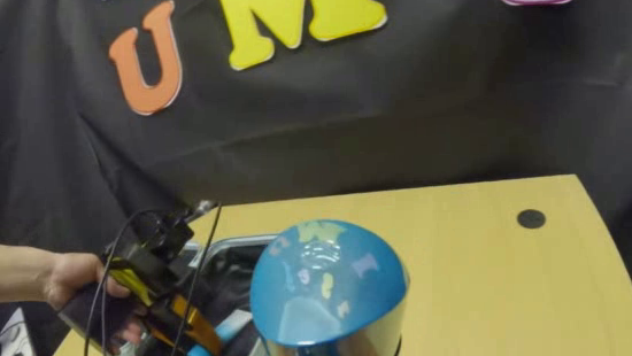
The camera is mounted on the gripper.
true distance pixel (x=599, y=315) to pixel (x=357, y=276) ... 471mm
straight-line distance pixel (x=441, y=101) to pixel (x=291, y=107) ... 314mm
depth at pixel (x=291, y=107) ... 807mm
